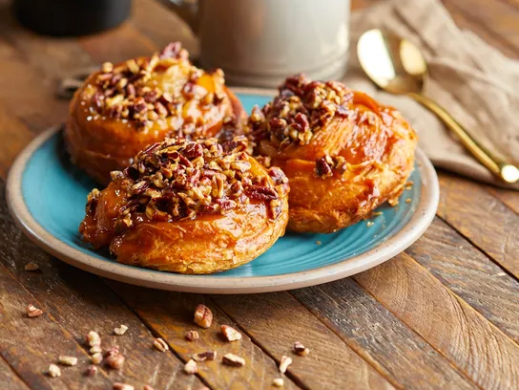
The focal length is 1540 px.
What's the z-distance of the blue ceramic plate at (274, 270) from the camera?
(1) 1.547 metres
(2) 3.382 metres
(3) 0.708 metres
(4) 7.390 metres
(3)
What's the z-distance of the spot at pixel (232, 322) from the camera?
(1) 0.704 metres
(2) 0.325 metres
(1)
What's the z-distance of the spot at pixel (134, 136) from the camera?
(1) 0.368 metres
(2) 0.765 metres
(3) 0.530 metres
(2)
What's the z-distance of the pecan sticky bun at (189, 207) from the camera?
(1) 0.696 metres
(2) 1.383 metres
(1)
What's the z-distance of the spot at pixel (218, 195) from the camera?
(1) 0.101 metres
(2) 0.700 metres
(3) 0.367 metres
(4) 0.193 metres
(2)
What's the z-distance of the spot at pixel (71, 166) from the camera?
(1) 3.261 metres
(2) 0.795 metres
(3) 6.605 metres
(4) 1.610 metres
(2)
